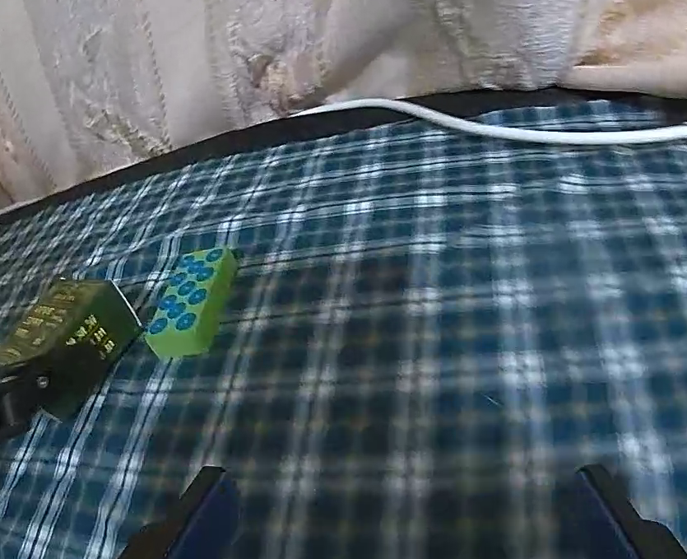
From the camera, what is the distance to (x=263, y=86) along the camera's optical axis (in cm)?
37.1

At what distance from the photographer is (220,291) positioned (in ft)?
0.793

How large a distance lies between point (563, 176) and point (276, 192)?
0.562 ft

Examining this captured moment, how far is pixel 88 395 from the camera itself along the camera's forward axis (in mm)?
209

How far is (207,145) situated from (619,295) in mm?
340

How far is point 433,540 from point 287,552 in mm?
46

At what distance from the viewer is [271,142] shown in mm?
377

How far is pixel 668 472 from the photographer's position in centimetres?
12.4

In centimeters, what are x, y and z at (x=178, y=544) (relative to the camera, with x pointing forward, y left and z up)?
(7.9, 3.1, -4.6)

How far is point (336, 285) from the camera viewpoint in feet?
0.760

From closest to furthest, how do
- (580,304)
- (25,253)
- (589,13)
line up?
(580,304) < (589,13) < (25,253)

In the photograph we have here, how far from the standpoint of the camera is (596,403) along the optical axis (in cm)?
15.0

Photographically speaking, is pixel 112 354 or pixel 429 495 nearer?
pixel 429 495

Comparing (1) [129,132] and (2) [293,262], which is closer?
(2) [293,262]

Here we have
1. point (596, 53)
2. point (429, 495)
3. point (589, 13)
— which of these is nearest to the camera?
point (429, 495)

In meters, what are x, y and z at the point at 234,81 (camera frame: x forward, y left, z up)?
(0.367, 0.086, 0.153)

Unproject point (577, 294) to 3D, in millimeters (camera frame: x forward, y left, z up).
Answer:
(189, -93, -5)

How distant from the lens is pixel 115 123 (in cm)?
41.5

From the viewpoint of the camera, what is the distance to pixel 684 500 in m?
0.115

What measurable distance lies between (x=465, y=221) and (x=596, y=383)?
110mm

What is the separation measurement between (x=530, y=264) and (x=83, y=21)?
1.251 ft

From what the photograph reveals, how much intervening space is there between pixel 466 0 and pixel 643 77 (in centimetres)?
12.2
